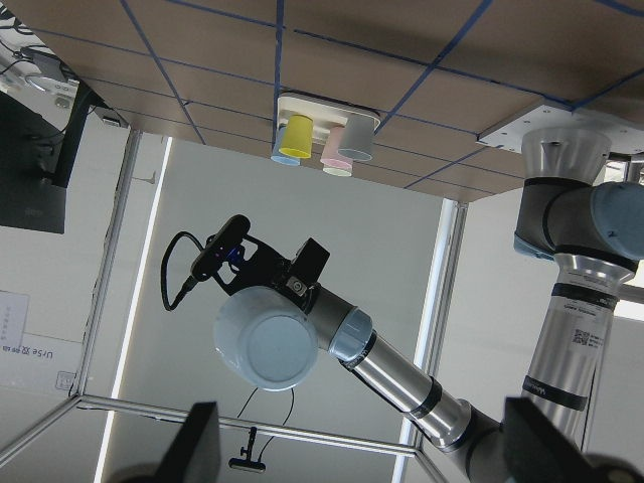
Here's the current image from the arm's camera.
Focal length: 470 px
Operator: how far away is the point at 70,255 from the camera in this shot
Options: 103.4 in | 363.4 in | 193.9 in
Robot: 103.4 in
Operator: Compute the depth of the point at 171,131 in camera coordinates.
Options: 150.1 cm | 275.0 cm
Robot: 150.1 cm
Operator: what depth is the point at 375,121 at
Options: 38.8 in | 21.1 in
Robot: 38.8 in
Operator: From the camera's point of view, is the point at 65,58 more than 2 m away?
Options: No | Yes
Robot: No
